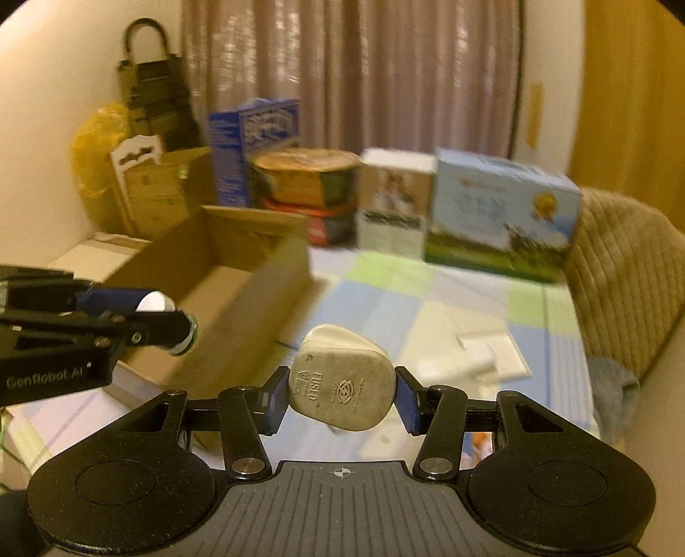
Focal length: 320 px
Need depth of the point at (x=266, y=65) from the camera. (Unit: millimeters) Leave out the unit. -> 1349
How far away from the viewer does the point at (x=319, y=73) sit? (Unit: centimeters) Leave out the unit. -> 128
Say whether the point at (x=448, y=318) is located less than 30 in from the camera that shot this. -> Yep
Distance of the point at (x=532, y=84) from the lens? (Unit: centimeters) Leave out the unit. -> 79
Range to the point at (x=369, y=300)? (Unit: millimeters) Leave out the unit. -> 520
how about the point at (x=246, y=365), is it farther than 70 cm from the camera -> Nope
